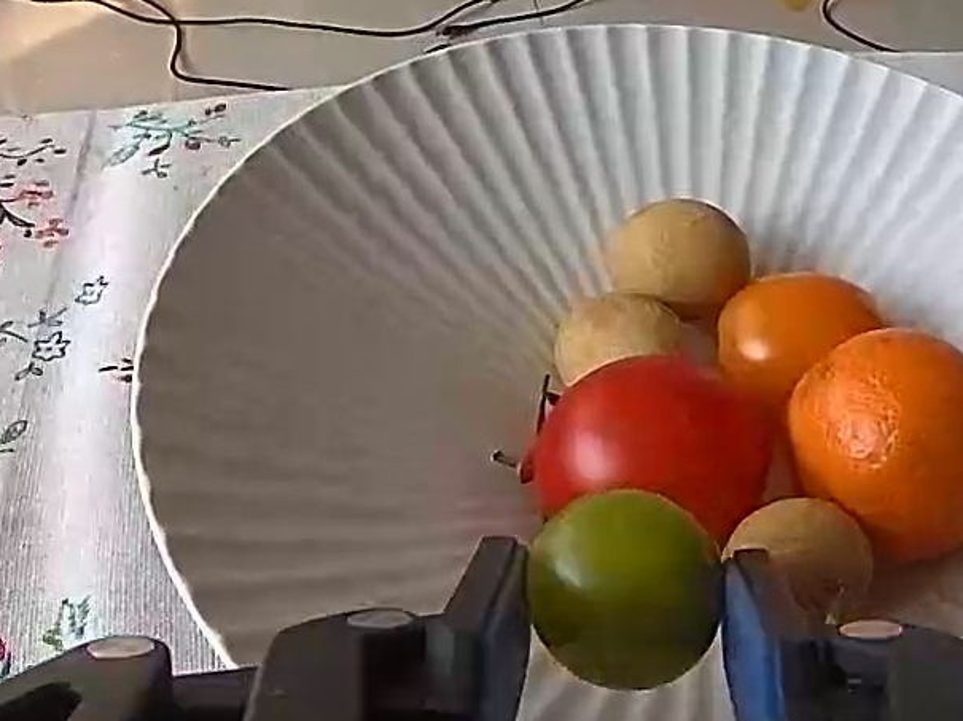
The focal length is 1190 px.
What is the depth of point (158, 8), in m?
1.01
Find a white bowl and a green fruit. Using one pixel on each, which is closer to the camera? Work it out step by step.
White bowl: at (403, 229), depth ≈ 24.4 cm
Green fruit: at (623, 588), depth ≈ 14.0 cm
Compare the depths: 14.0 < 24.4
Closer to the camera: green fruit
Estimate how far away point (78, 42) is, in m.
0.96
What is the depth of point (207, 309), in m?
0.20
